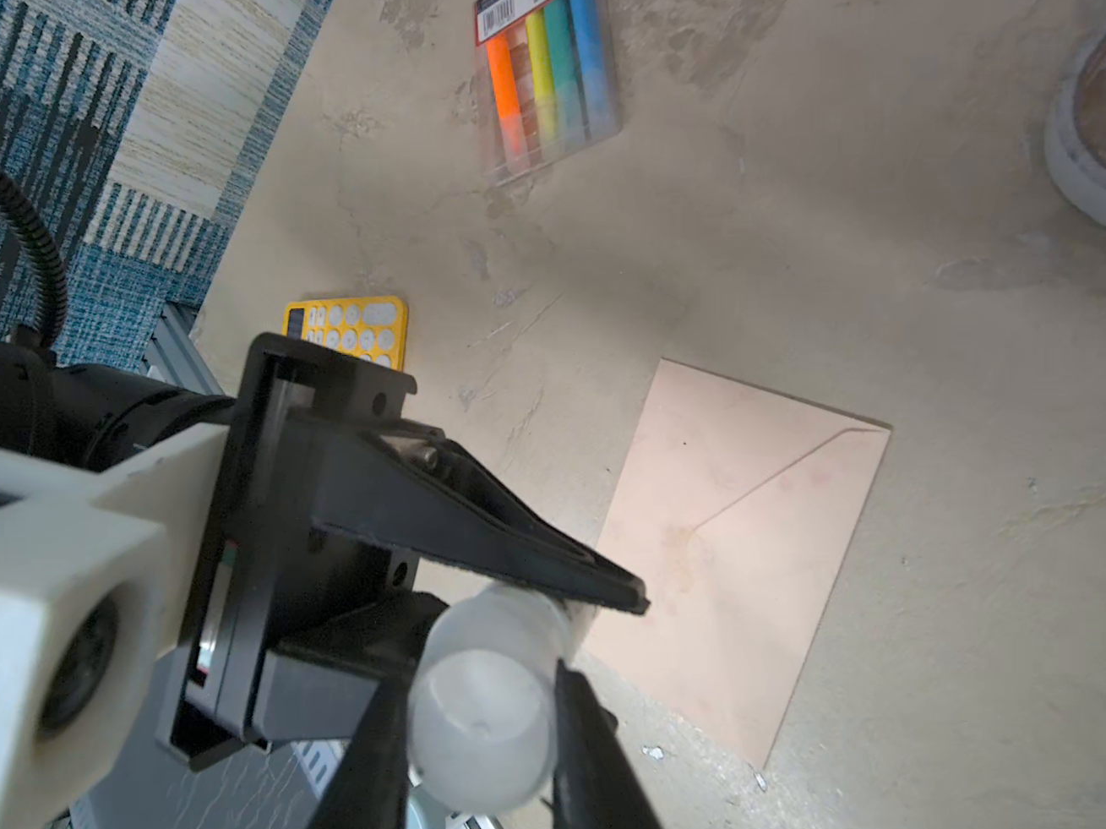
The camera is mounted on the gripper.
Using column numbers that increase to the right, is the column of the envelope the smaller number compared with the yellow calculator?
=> No
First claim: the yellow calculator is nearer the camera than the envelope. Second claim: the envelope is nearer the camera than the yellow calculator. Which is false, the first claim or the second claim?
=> The first claim
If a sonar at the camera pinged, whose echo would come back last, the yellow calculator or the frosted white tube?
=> The yellow calculator
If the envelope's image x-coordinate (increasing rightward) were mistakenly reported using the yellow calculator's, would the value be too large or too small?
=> Too small
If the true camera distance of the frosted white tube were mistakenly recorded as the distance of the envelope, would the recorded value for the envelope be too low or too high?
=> Too low
